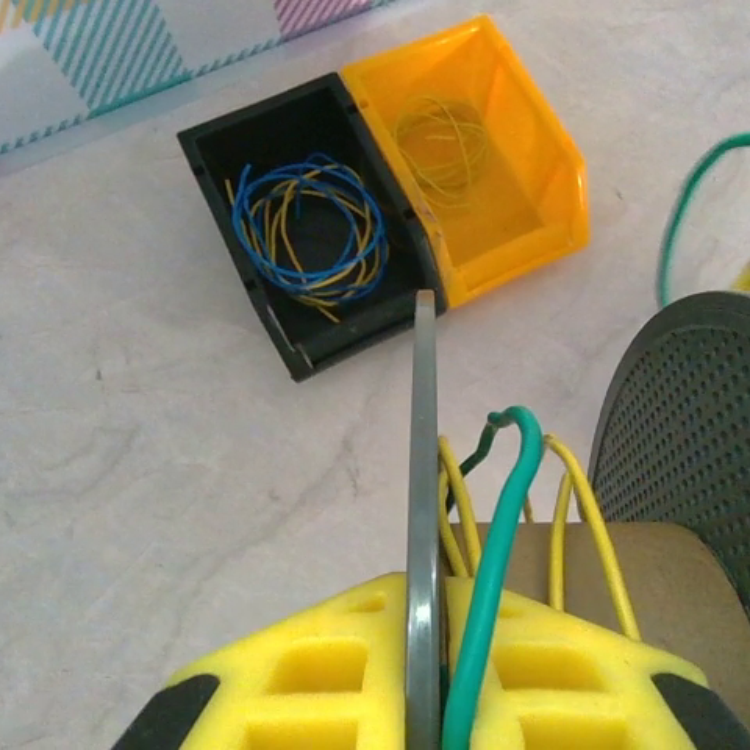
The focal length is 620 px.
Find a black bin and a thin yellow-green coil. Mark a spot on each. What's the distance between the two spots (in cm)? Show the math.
Black bin: pixel (242, 157), depth: about 44.2 cm
Thin yellow-green coil: pixel (453, 149), depth: about 49.7 cm
Offset in the image plane: about 15.7 cm
Depth offset = 49.7 - 44.2 = 5.5 cm
Distance = sqrt(offset in the image plane^2 + depth offset^2) = sqrt(15.7^2 + 5.5^2) = 16.6 cm
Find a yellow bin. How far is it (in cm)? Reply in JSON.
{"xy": [547, 172], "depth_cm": 45.8}
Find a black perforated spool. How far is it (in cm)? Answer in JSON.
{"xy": [719, 453], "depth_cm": 12.5}
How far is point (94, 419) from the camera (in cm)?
44.1
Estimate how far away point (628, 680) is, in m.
0.061
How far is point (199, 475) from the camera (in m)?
0.435
